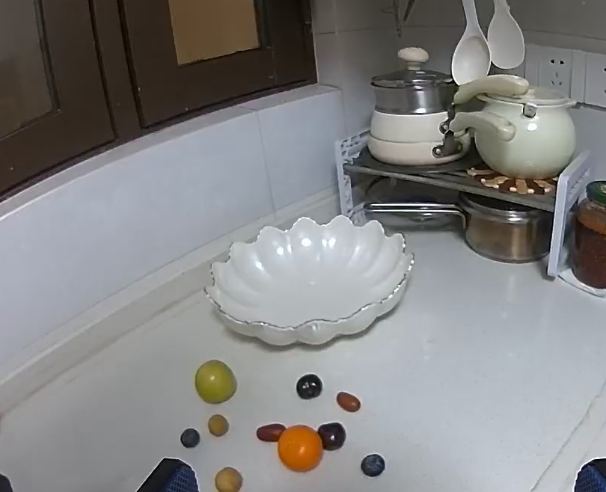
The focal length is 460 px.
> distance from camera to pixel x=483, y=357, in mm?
497 mm from the camera.
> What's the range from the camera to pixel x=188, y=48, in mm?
About 695 mm.
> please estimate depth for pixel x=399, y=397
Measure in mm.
467 mm, roughly.
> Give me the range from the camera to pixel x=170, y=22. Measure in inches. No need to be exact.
The depth is 26 in.
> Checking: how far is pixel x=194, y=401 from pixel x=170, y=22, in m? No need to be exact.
roughly 0.56 m
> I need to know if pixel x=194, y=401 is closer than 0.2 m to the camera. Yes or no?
no
